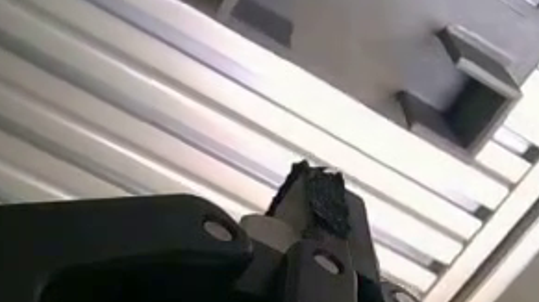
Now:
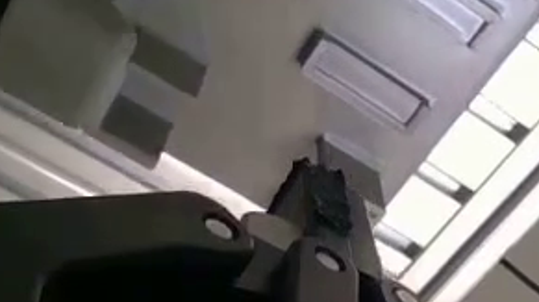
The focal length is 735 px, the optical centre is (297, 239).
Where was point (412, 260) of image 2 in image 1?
[531, 165]
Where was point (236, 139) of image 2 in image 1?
[357, 37]
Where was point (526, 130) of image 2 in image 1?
out of view
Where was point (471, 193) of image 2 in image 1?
out of view
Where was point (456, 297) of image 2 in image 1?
out of view
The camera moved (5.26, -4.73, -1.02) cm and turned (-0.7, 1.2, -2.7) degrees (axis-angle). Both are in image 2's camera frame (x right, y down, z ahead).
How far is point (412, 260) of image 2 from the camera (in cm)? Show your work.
Match in image 1: (531, 165)
Lens distortion: small
Corrected for the turn = (531, 165) rotated by (0.7, -1.2, 2.7) degrees = (518, 167)
Disparity in x = 518 - 412 = 106 px
Pixels from centre = 518 - 297 = 221 px
Depth = (focal length · move right - pixels from centre · move ahead) / disparity = (735 · 5.26 - 221 · (-1.02)) / 106 = (3866.1 - (-225.42)) / 106 = 4091.52 / 106 = 38.6 cm
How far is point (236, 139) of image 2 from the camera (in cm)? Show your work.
Match in image 1: (357, 37)
Lens distortion: small
Corrected for the turn = (357, 37) rotated by (0.7, -1.2, 2.7) degrees = (351, 30)
Disparity in x = 351 - 236 = 115 px
Pixels from centre = 351 - 297 = 54 px
Depth = (focal length · move right - pixels from centre · move ahead) / disparity = (735 · 5.26 - 54 · (-1.02)) / 115 = (3866.1 - (-55.08)) / 115 = 3921.18 / 115 = 34.1 cm
